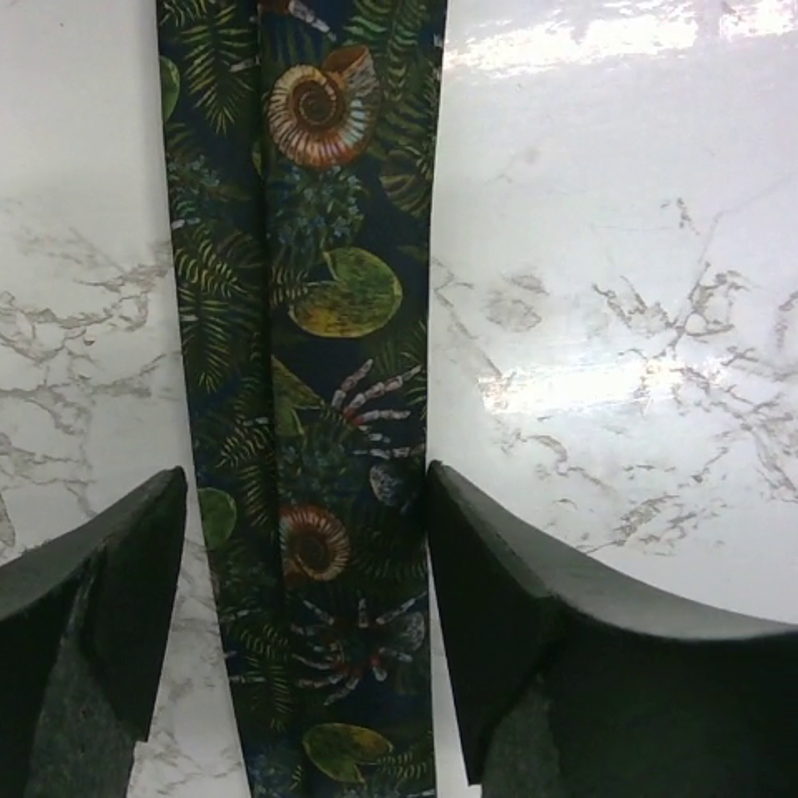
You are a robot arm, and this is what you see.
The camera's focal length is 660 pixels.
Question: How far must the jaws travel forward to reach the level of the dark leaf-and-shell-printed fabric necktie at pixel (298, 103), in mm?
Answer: 43 mm

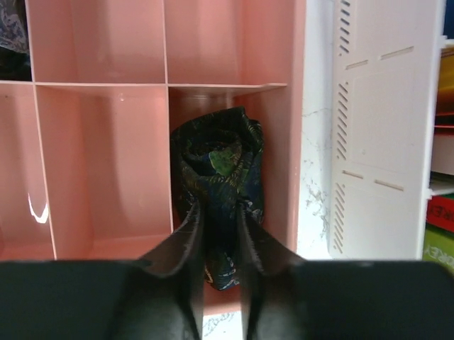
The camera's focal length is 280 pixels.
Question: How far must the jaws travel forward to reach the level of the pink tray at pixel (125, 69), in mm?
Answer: 96 mm

